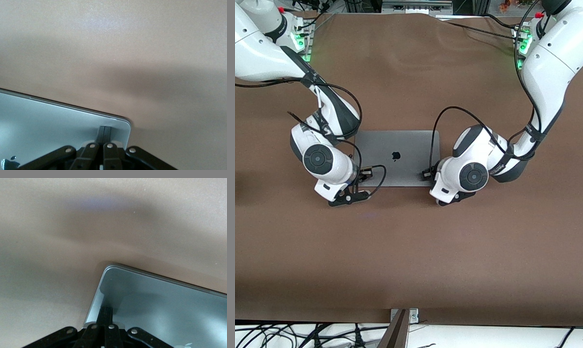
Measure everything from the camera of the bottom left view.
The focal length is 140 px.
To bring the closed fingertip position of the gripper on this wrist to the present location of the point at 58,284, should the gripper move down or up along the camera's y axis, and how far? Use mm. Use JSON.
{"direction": "up", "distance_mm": 40}

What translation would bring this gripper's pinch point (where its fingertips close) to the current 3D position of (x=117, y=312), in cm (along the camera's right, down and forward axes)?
(1.4, -0.4, 0.3)

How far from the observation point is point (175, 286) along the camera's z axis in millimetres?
152

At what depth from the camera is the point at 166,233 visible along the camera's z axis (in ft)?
0.414

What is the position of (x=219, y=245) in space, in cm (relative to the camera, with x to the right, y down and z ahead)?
(10.5, -1.9, 13.6)

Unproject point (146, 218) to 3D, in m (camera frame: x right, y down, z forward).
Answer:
(0.027, -0.040, 0.118)

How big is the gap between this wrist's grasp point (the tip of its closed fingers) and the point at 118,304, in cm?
2.1

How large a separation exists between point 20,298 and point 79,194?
13.3cm

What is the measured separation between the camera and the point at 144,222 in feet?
0.394

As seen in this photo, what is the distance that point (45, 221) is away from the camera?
0.115 metres

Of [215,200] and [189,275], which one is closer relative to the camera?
[215,200]

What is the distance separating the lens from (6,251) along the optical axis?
126mm

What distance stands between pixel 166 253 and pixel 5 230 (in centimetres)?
14.8

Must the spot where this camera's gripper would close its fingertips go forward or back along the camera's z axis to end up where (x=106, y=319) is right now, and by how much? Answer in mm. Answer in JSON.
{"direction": "back", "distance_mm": 31}

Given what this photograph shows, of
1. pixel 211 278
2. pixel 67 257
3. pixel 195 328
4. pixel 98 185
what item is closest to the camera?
pixel 98 185

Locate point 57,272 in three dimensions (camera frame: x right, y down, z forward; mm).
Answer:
(-59, 8, 141)

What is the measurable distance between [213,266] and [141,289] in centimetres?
8.1

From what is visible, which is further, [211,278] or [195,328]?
[195,328]

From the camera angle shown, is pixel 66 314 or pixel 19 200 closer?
pixel 19 200

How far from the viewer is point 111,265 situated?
138 millimetres

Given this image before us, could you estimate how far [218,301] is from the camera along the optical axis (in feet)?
0.553

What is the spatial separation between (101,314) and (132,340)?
48mm

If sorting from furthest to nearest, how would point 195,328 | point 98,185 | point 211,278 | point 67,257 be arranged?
point 195,328, point 211,278, point 67,257, point 98,185

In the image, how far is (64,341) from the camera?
0.100 m

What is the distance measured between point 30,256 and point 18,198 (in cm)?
5.0

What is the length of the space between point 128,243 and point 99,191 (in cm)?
5.0

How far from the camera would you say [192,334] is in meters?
0.201
